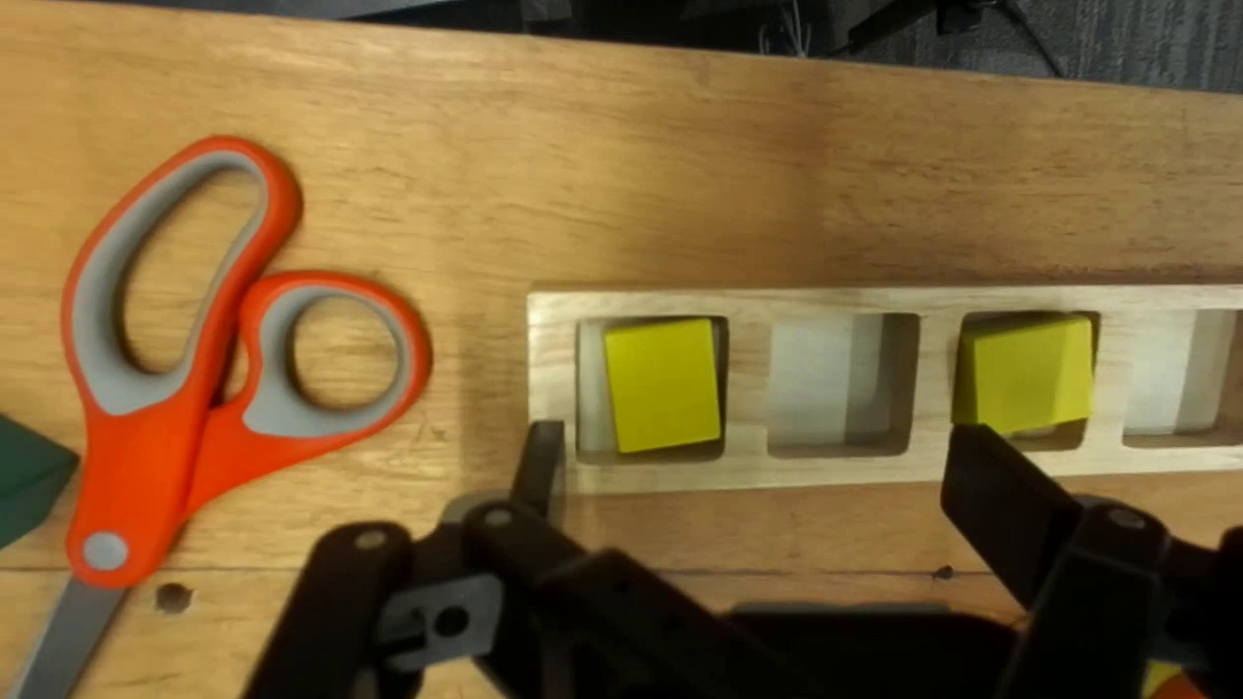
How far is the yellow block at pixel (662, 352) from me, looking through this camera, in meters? The camera is 0.173 meters from the yellow block at pixel (662, 352).
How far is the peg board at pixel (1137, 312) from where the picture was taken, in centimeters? Maybe 18.6 centimeters.
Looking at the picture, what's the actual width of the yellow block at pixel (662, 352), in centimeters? I'd put it at 2.6 centimeters.
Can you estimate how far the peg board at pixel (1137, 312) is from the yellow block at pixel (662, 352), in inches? Straight line: 4.9 inches.
